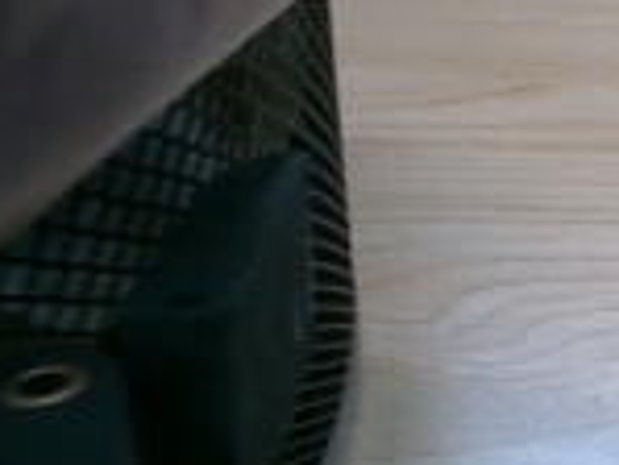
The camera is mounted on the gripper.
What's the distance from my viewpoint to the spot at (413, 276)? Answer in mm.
214 mm
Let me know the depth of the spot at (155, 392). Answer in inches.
3 in
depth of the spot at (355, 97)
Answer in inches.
10 in
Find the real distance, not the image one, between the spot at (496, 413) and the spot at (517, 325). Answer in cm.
2 cm
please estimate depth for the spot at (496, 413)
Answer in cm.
19 cm
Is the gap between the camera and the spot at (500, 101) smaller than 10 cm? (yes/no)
no
